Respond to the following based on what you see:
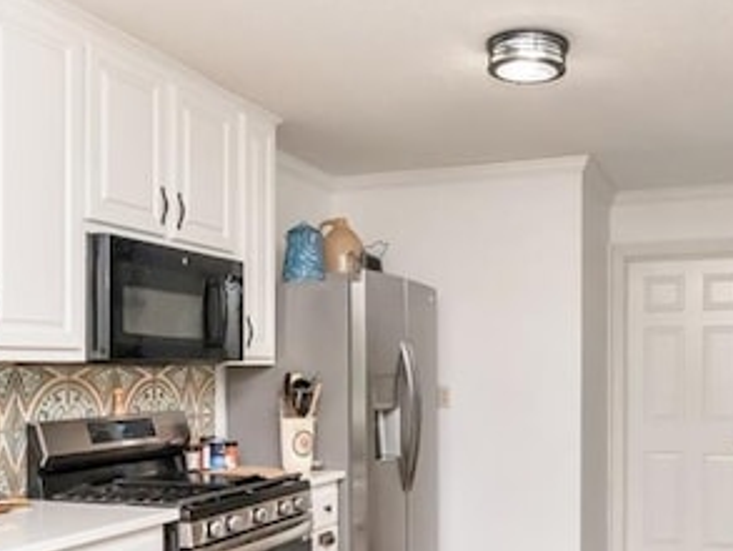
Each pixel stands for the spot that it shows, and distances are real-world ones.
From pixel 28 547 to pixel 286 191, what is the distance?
258cm

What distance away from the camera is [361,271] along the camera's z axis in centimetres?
369

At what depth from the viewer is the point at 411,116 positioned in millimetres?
3616

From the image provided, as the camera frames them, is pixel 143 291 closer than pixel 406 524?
Yes

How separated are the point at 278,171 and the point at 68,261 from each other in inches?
71.6

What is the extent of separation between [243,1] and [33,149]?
0.71m

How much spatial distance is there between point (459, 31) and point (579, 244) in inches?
71.4

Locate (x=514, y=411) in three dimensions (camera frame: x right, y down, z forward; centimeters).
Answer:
(74, 68, 434)

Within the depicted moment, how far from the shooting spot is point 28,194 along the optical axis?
2524 mm

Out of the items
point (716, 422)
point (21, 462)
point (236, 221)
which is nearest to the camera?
point (21, 462)

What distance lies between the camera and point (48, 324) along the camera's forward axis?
8.43ft

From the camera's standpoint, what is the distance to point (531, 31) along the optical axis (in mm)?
2656

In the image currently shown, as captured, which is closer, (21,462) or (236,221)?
(21,462)

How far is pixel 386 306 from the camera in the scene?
12.5 ft

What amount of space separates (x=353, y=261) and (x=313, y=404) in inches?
26.4

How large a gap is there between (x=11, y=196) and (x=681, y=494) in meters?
3.97

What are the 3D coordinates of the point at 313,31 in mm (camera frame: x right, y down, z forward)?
(-150, -730, 2728)

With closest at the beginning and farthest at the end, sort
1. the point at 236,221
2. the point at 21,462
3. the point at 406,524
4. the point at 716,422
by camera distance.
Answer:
the point at 21,462
the point at 236,221
the point at 406,524
the point at 716,422

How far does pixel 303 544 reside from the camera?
315 centimetres

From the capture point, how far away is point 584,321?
169 inches

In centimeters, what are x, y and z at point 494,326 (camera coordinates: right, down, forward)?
(65, 26, 443)

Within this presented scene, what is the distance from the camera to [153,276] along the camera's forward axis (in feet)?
9.56

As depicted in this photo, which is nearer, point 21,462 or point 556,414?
point 21,462
